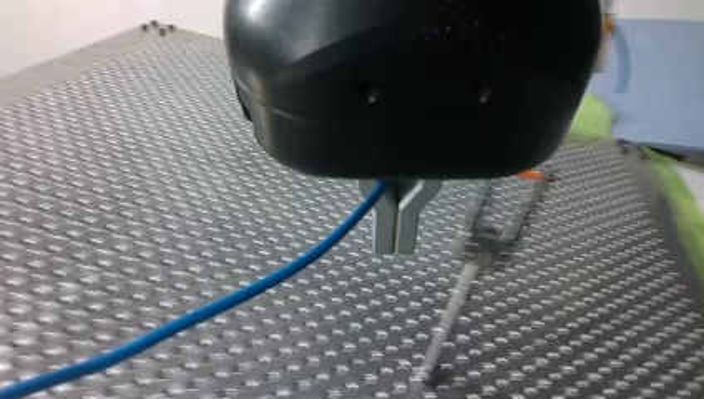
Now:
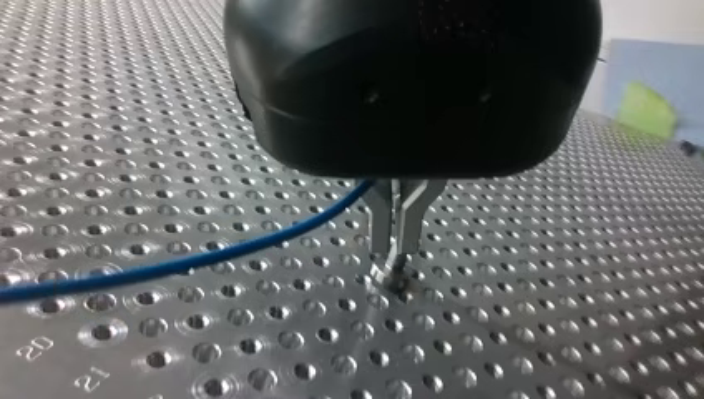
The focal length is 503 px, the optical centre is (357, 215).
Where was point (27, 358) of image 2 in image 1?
out of view
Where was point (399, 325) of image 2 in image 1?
out of view
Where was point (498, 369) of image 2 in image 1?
out of view
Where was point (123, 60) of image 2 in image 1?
[180, 190]
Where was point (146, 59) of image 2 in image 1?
[194, 181]
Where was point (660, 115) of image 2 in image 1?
[597, 111]
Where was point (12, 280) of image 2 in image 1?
out of view
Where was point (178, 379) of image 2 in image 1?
out of view
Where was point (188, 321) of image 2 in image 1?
out of view
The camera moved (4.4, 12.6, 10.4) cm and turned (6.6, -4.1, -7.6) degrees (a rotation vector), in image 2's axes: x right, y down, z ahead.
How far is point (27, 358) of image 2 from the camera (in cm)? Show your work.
Match in image 1: out of view, so can't triangulate
Depth ~ 14.1 cm
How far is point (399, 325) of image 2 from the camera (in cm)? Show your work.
Match in image 1: out of view, so can't triangulate
Depth ~ 19.6 cm
